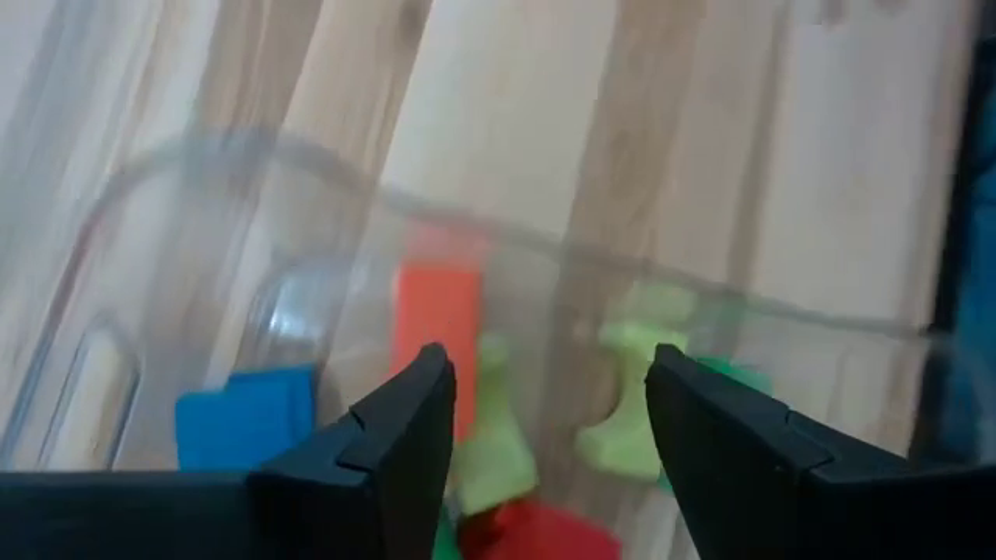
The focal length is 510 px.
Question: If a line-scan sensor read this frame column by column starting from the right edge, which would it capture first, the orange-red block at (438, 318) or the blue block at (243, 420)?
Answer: the orange-red block

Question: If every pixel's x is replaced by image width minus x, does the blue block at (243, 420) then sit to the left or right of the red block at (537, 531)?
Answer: right

